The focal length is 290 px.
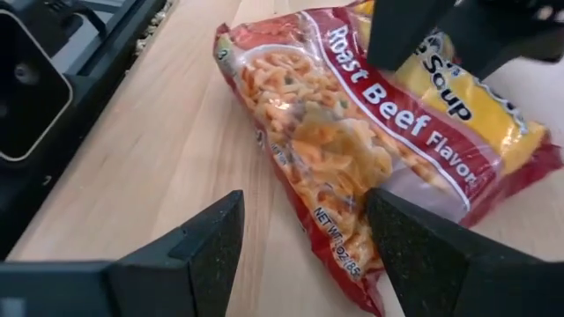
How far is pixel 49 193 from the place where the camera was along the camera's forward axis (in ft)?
0.394

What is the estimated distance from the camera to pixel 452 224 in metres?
0.076

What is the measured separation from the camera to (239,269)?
0.359 ft

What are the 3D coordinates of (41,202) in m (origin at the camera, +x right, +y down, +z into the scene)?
(-0.100, 0.018, 0.118)

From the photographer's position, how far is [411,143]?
0.328ft

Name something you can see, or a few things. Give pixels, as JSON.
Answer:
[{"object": "yellow band", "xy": [458, 97]}]

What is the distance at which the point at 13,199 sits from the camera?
110 millimetres

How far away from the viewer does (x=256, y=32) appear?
0.122 m

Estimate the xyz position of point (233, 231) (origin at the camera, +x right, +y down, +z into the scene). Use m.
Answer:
(-0.015, 0.021, 0.085)

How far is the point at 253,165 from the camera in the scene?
0.135 meters

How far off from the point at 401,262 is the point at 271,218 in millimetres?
54

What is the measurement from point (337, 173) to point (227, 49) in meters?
0.069

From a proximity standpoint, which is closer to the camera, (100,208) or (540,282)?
(540,282)

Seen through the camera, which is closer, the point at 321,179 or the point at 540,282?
the point at 540,282

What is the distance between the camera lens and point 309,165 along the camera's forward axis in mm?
105

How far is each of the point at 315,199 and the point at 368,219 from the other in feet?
0.076

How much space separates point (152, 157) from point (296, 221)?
7.3 centimetres

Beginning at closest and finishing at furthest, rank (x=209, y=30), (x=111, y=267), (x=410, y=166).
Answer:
1. (x=111, y=267)
2. (x=410, y=166)
3. (x=209, y=30)
